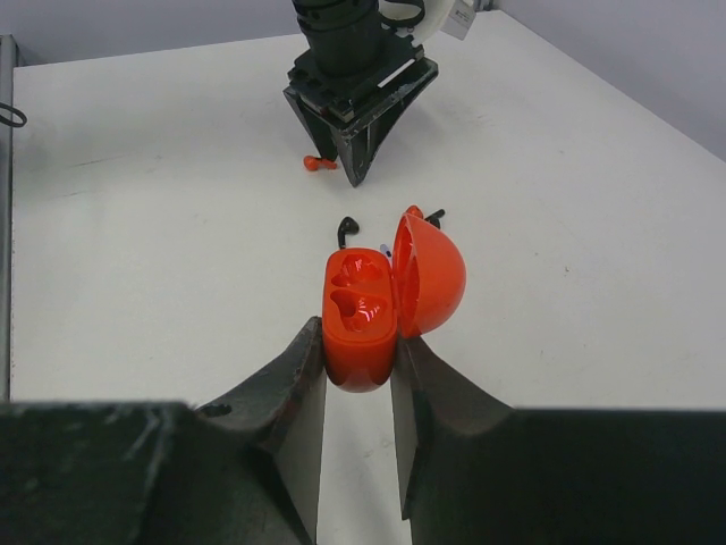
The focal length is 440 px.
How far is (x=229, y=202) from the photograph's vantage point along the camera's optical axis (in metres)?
0.39

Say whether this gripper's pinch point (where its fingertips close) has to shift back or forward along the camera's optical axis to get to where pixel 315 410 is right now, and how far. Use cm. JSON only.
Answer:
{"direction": "back", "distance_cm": 4.6}

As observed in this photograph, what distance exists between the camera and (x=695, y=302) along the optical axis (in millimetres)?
362

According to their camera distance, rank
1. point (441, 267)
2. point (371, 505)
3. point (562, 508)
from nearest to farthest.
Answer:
point (562, 508) < point (441, 267) < point (371, 505)

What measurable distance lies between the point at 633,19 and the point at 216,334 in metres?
0.63

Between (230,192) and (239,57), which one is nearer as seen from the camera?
(230,192)

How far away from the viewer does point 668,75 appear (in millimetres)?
542

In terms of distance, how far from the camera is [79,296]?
31.9 centimetres

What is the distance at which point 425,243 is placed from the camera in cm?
11.7

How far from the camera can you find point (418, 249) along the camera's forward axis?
11.4cm

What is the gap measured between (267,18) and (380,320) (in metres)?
0.68

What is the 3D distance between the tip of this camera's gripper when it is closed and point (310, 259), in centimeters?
21.5

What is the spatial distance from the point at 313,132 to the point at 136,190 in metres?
0.17

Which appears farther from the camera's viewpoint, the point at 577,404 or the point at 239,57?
the point at 239,57

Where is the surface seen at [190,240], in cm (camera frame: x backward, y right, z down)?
(-36.1, -14.3, -2.9)

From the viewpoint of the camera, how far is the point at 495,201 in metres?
0.42

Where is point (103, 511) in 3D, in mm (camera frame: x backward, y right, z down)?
(-29, -18, 16)

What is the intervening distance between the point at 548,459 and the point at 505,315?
12.51 inches

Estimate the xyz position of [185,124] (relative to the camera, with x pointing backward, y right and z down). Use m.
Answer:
(-0.459, -0.187, -0.158)

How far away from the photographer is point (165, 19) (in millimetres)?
596

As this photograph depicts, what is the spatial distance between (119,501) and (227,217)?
371 millimetres

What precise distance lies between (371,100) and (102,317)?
0.833 feet

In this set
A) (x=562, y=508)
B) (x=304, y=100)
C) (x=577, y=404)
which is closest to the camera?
(x=562, y=508)

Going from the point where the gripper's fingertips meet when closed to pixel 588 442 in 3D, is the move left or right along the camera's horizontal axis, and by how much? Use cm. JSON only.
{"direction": "right", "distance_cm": 1.8}

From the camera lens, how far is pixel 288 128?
18.38 inches

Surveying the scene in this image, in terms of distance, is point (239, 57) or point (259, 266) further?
point (239, 57)

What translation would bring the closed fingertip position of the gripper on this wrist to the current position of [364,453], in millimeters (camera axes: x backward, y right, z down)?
(-117, 1, 90)
